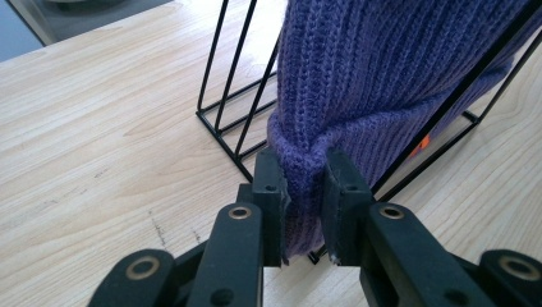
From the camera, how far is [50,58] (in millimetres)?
303

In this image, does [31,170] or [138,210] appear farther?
[31,170]

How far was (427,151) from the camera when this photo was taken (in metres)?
0.224

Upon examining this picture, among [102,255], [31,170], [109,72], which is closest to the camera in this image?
[102,255]

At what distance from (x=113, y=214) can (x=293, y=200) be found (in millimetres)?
167

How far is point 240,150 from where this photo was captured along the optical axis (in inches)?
8.97

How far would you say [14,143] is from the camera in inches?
9.36

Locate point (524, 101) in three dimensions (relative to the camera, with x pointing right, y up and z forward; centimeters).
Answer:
(23.1, 4.7, 25.1)

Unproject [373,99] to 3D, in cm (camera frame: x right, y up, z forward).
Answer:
(3.4, 1.8, 9.3)

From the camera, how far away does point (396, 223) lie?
0.203ft

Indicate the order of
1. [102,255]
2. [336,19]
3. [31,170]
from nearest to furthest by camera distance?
[336,19] → [102,255] → [31,170]

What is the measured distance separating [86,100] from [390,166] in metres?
0.276

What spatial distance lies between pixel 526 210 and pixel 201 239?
0.228m

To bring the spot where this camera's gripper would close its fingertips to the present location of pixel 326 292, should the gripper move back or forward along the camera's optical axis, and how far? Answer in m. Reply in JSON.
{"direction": "forward", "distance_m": 0.055}

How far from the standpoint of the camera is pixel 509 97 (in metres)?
0.255

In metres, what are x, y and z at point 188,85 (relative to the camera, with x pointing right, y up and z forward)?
(-0.082, 0.068, 0.273)

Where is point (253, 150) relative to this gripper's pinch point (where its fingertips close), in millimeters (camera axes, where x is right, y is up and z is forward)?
(-24, 10, 113)

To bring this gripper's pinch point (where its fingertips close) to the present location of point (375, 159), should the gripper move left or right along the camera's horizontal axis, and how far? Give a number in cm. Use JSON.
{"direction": "right", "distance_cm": 3.2}

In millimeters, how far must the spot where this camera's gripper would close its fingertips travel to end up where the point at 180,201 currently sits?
122

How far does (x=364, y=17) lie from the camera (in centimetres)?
7.4

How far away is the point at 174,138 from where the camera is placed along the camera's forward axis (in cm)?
23.7

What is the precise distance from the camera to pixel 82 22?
1383 mm

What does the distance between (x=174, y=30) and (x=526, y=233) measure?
1.236 ft

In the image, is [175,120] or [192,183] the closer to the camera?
[192,183]

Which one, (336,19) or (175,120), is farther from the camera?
(175,120)

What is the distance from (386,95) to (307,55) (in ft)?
0.117
